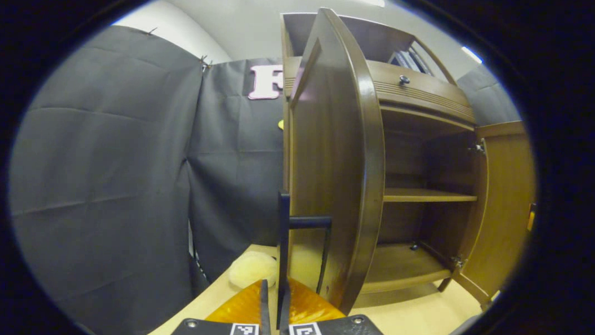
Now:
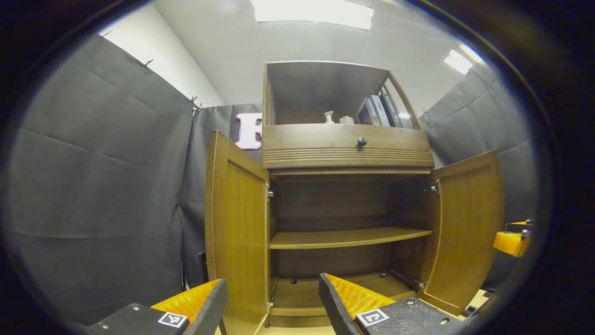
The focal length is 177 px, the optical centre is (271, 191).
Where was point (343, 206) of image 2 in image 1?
hidden
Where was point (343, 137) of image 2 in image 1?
[382, 73]
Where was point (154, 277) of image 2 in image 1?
[160, 244]
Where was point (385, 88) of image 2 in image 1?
[413, 48]
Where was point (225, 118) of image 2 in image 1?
[239, 72]
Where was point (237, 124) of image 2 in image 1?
[252, 75]
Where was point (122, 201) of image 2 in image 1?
[122, 160]
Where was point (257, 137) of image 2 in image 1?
[274, 87]
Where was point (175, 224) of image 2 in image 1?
[182, 180]
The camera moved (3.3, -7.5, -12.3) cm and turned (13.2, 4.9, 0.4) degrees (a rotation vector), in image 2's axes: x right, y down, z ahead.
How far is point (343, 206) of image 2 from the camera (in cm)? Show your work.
In image 1: hidden, so can't triangulate
Depth ≈ 83.9 cm
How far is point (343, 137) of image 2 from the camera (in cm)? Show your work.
In image 1: (382, 73)
Lens distortion: too large to triangulate
Depth ≈ 50.6 cm
